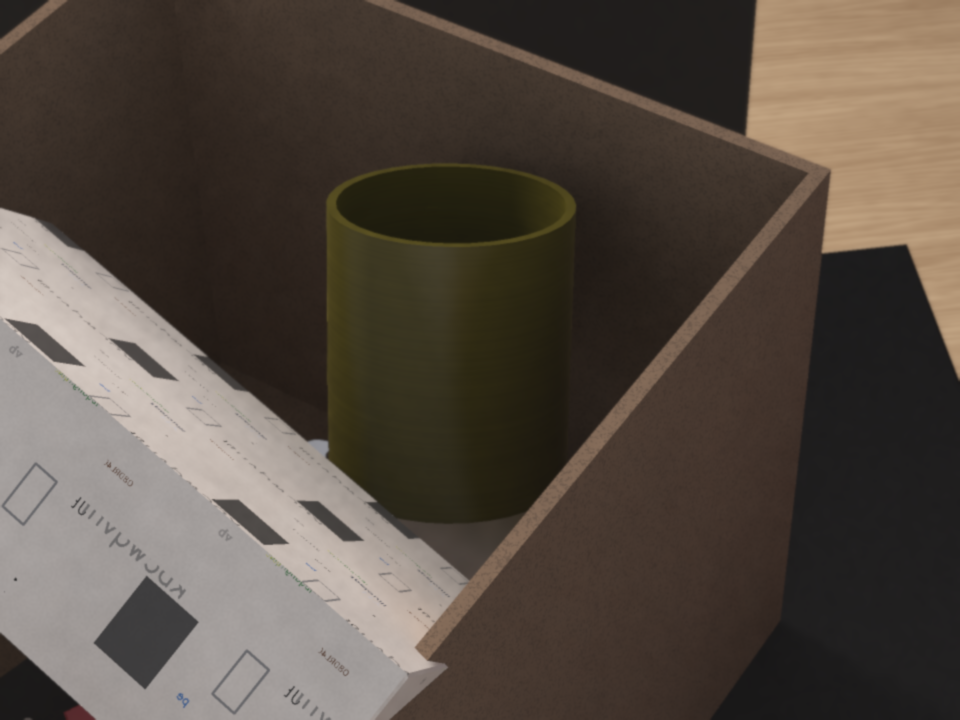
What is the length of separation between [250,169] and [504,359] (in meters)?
0.194

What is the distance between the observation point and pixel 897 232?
2372 mm

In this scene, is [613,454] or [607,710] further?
[607,710]

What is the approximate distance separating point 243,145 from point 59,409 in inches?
11.78

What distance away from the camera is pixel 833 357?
999mm

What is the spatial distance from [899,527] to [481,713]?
314mm

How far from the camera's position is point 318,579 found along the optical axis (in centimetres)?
61.2

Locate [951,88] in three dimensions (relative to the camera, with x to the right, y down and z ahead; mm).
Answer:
(488, -281, 2525)

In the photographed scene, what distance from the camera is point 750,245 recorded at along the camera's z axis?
2.374 ft

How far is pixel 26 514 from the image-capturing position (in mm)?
614

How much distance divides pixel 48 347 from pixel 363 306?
0.471 ft

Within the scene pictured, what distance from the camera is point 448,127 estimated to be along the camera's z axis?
0.827m

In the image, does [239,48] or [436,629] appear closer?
[436,629]

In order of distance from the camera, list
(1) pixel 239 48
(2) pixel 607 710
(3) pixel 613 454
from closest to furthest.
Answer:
1. (3) pixel 613 454
2. (2) pixel 607 710
3. (1) pixel 239 48

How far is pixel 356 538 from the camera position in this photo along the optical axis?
2.263 ft

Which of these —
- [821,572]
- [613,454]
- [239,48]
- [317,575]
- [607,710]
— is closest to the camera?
[317,575]

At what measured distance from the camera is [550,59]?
4.440 feet

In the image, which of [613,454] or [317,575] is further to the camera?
[613,454]

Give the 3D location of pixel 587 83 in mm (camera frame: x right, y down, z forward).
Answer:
(34, -88, 778)

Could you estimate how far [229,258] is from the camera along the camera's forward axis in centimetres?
94.9

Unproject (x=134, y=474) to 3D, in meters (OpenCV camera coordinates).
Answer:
(-0.086, 0.029, 0.608)

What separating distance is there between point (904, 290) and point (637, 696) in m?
0.305

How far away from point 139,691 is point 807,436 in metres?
0.425
